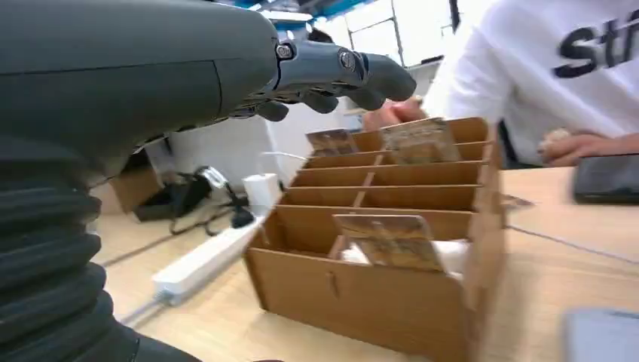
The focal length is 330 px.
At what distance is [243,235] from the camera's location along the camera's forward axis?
43.3cm

